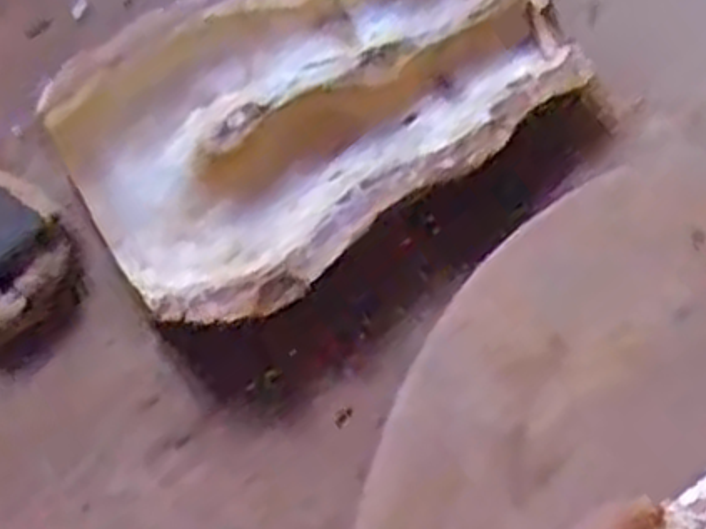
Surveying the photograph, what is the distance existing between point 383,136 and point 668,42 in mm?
259

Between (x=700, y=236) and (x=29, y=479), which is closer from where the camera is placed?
(x=700, y=236)

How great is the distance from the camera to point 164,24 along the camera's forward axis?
0.81m

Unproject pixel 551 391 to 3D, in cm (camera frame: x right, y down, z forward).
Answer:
(8.1, 5.2, 49.3)

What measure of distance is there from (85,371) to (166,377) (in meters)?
0.05

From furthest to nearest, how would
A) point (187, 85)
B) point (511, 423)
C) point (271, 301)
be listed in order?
1. point (187, 85)
2. point (271, 301)
3. point (511, 423)

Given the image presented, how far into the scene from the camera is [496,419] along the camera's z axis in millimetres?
486

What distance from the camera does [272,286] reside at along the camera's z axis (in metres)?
0.74

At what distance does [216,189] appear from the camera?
79.4cm

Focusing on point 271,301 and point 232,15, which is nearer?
point 271,301

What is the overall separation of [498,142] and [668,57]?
0.668ft

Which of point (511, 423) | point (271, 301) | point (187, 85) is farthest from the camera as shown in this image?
point (187, 85)

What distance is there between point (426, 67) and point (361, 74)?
48 mm

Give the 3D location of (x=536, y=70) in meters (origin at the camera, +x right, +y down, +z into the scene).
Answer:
(0.126, -0.133, 0.819)

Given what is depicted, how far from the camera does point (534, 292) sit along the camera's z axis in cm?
50.1

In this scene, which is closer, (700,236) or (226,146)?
(700,236)

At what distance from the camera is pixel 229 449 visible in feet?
2.47

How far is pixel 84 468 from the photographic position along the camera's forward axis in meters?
0.76

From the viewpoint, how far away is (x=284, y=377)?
2.514 feet

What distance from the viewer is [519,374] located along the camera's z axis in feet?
1.62

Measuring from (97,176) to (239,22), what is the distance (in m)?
0.14

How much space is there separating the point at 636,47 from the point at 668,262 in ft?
1.46

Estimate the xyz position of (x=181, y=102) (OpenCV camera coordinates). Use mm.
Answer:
(-118, -111, 814)
